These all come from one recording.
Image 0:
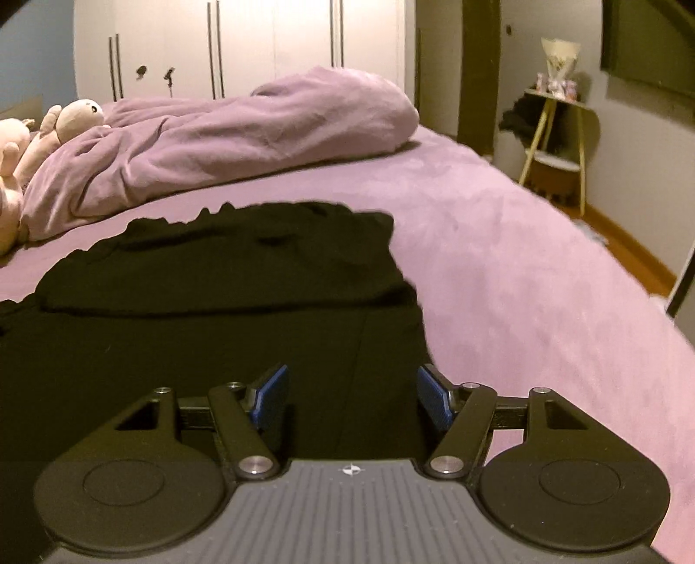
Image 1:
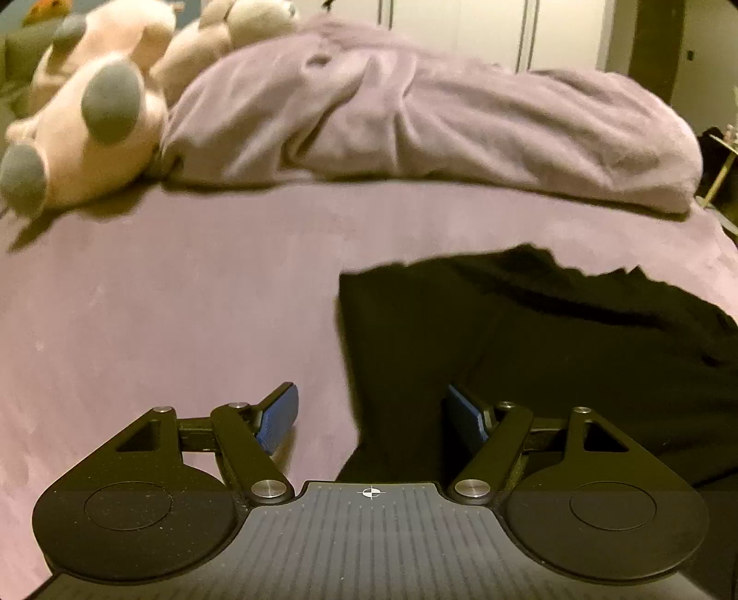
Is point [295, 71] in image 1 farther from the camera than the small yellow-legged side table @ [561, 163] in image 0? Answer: no
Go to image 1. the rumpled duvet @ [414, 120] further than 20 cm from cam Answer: yes
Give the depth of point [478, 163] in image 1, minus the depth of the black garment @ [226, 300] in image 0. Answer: 15 cm
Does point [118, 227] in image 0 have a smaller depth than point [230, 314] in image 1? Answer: no
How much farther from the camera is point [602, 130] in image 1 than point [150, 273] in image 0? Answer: 7 cm
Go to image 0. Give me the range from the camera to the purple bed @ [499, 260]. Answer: 29 cm
